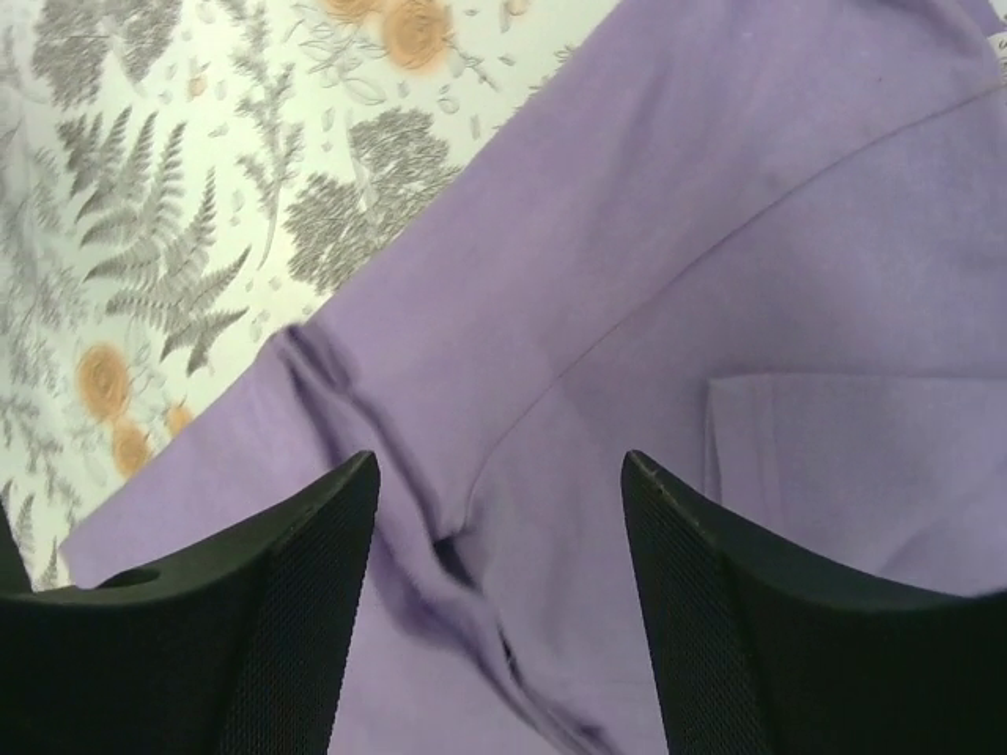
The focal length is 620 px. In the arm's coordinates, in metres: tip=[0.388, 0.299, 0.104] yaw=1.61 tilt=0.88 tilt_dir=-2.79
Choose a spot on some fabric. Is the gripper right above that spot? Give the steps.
Fabric: pixel (743, 189)
Spot straight below the gripper: (583, 426)
Offset right in the image ≈ 0.055 m
Offset up in the image ≈ 0.081 m
Image right, in the arm's axes = (cos(yaw), sin(yaw)) = (cos(1.61), sin(1.61)) = (-0.039, 0.999)
Image up, in the arm's axes = (-sin(yaw), cos(yaw)) = (-0.999, -0.039)
Move = offset right × image right + offset up × image up = 0.055 × (-0.039, 0.999) + 0.081 × (-0.999, -0.039) = (-0.083, 0.052) m
New position = tip + move = (0.388, 0.299) + (-0.083, 0.052) = (0.305, 0.351) m
Distance to move = √((-0.083)² + 0.052²) = 0.098 m
Lined up (within 0.02 m)? 0.098 ≥ 0.02, so no
